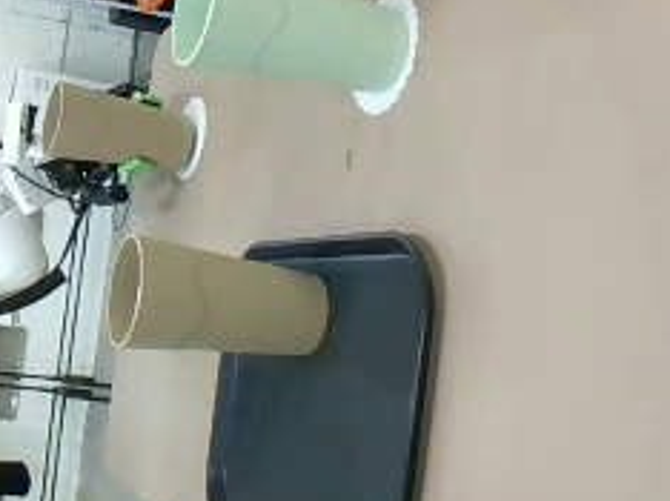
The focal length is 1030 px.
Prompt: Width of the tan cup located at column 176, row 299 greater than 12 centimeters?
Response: No.

